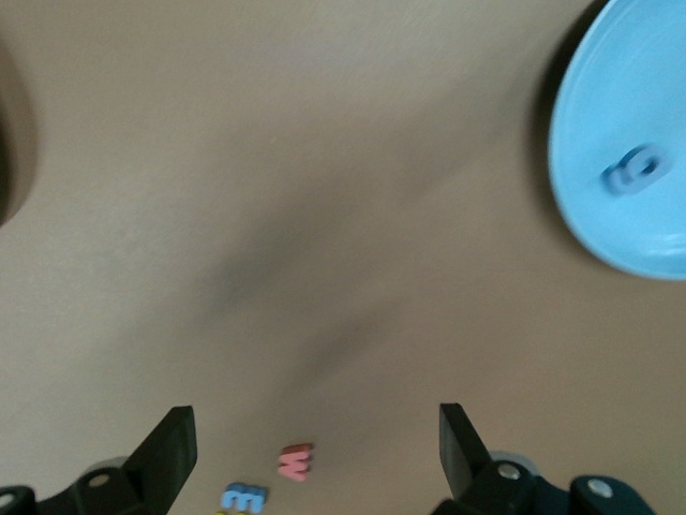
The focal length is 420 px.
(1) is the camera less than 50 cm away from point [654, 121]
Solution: yes
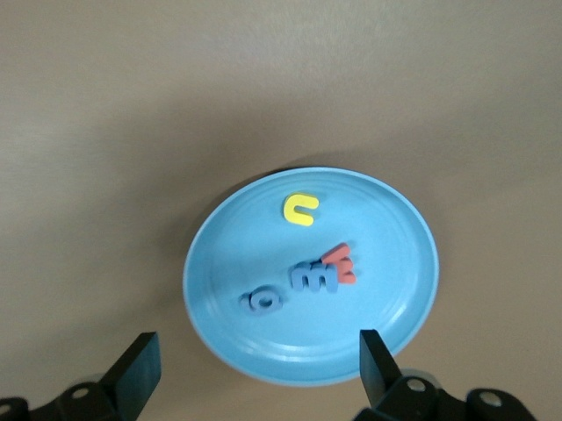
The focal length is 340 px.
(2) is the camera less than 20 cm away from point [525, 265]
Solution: no
